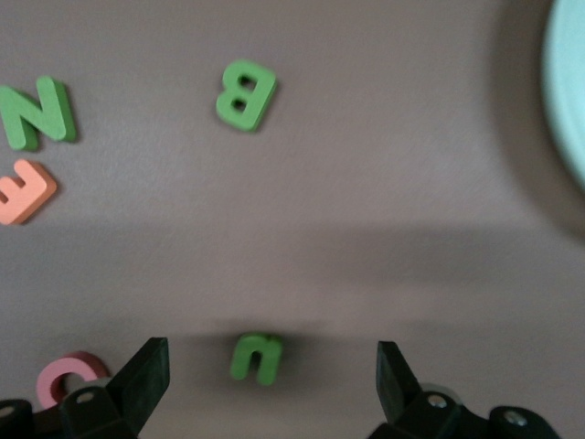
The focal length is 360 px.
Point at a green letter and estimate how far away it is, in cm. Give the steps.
Position in the image: (240, 105)
Opposite edges: (231, 125), (256, 64)
Size in the image = sqrt((256 - 231)**2 + (125 - 64)**2) = 66 px
True size ~ 3.3 cm
Depth = focal length * true size / size in the image = 360 * 3.3 / 66 = 18.0 cm
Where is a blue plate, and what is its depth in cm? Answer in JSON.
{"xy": [563, 55], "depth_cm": 17.0}
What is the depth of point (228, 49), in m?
0.183
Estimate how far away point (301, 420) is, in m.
0.194
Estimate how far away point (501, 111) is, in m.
0.188
